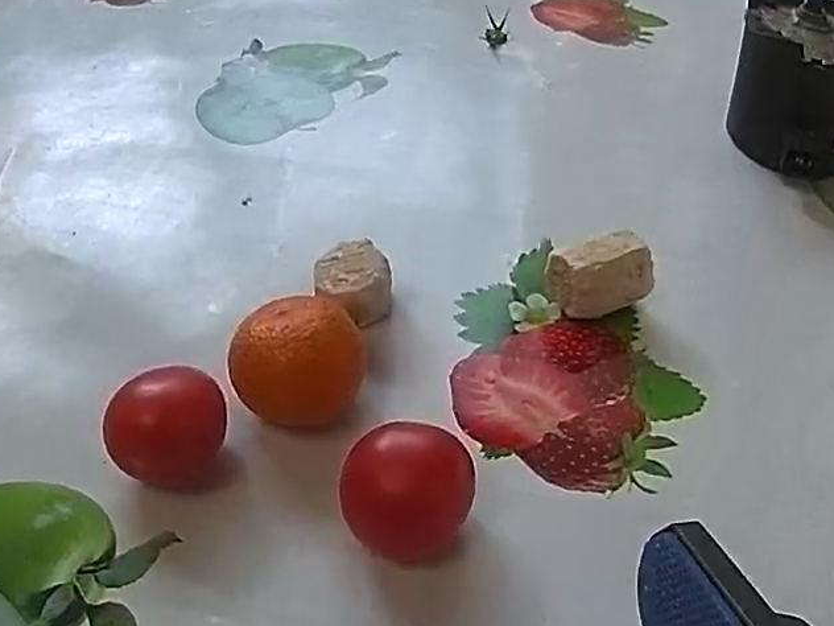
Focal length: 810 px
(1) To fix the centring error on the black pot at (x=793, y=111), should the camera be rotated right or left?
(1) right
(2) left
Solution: (1)
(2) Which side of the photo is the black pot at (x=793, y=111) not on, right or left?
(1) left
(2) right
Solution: (1)
